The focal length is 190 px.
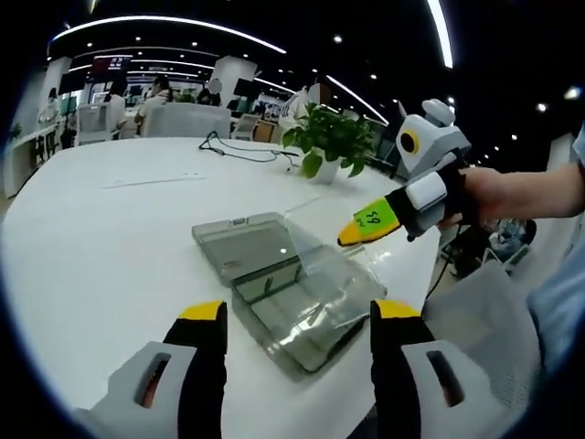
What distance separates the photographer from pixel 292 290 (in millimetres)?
244

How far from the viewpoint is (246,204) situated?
0.41 m

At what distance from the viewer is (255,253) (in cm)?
24.7

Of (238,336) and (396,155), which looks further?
(396,155)

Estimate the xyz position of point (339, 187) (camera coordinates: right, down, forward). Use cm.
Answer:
(17.3, -13.0, 77.2)

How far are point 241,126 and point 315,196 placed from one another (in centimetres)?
255.0

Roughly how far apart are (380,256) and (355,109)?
17.854ft

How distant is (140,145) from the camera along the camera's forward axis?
0.57 m

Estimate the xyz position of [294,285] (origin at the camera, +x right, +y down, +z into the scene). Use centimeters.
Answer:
(-0.3, 9.1, 25.1)

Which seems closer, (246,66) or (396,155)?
(396,155)

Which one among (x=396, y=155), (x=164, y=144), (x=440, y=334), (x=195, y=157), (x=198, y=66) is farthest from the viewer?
(x=198, y=66)

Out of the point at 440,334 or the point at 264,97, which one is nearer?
the point at 440,334

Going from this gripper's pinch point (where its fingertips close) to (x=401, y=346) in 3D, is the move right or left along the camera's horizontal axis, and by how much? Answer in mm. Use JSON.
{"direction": "right", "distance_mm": 40}

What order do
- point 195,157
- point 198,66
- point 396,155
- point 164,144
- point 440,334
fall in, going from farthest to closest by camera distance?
point 198,66 → point 396,155 → point 164,144 → point 195,157 → point 440,334

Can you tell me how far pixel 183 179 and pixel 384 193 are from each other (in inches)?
37.60

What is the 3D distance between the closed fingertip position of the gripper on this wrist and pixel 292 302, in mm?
119

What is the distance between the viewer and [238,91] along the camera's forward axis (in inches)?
121.25

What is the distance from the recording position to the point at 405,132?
6.74 inches

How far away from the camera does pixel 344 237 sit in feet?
0.48

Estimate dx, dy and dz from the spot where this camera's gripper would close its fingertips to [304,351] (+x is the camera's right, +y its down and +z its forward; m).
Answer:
(0.004, 0.082, 0.053)

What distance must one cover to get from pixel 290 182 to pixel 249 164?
184 millimetres

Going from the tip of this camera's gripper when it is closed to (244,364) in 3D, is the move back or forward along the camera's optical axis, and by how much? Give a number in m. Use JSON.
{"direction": "forward", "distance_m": 0.023}

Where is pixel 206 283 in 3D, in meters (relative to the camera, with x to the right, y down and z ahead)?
(-0.112, 0.080, 0.208)

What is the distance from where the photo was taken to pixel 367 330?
21.1 cm

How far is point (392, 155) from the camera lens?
1860 millimetres

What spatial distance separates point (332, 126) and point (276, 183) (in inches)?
11.49
